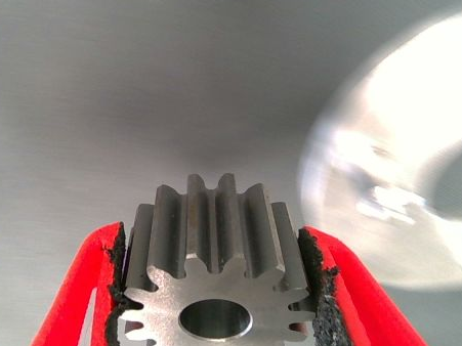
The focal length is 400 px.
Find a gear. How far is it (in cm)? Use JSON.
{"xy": [217, 282], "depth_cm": 7.8}
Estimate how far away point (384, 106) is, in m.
0.131
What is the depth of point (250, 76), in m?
0.131
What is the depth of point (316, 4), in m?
0.119
